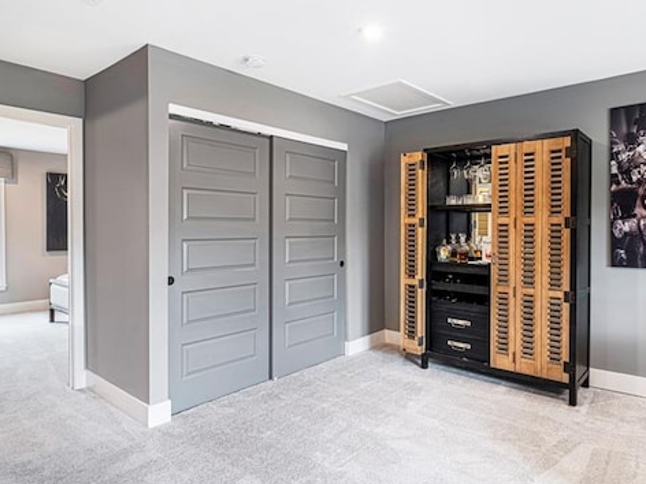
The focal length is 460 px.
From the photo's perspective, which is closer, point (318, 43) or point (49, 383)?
point (318, 43)

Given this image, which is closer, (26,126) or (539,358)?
(539,358)

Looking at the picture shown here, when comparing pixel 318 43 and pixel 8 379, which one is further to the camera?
pixel 8 379

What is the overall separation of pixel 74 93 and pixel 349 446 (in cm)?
330

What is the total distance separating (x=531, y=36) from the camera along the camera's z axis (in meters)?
2.65

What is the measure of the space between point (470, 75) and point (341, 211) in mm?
1700

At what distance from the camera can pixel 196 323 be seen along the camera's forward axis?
3318mm

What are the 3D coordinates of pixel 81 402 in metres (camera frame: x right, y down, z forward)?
(-1.72, 1.15, 3.48)

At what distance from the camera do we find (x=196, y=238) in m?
3.29

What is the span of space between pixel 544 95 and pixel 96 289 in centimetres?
394

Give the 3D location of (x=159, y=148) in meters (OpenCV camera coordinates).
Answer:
(-1.06, -0.61, 3.05)

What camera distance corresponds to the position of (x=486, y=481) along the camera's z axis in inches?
88.8

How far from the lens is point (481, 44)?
2.81 metres

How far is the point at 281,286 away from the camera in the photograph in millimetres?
3878

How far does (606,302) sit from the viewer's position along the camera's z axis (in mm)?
3420

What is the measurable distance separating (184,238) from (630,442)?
10.0 ft

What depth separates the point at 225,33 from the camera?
2781 millimetres

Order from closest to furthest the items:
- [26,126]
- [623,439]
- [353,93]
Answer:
[623,439]
[353,93]
[26,126]

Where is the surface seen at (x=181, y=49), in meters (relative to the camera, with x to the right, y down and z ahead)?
(-0.92, -1.27, 3.04)

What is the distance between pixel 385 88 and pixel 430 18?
1273 mm

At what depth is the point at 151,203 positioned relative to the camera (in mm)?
3015

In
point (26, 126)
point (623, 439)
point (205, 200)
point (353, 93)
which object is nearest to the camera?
point (623, 439)

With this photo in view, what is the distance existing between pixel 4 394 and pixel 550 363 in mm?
4097
